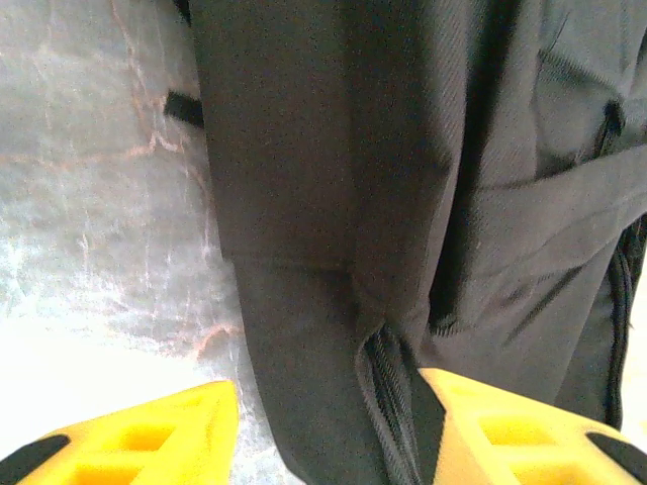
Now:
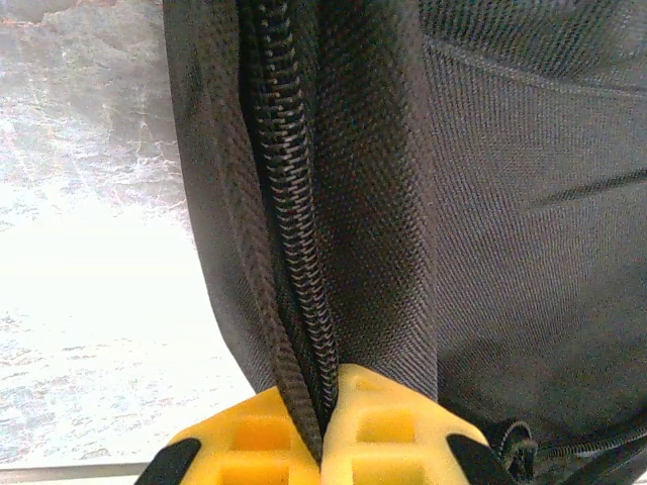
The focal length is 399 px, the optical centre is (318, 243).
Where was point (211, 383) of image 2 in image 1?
out of view
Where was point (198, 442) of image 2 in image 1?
on the gripper
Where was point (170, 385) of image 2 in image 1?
out of view
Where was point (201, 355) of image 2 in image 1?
out of view
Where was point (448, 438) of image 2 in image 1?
on the gripper
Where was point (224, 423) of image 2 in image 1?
on the gripper
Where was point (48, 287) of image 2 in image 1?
out of view
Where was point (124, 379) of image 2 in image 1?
out of view
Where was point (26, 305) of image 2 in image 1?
out of view
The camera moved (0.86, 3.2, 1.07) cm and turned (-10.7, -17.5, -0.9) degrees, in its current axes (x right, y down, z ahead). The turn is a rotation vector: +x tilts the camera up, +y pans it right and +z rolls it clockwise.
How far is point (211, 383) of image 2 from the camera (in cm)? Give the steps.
Match in image 1: out of view, so can't triangulate
Estimated depth ≈ 21.3 cm
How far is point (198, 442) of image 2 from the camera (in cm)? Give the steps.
Match in image 1: it moves with the camera, so can't triangulate
Estimated depth ≈ 6.5 cm
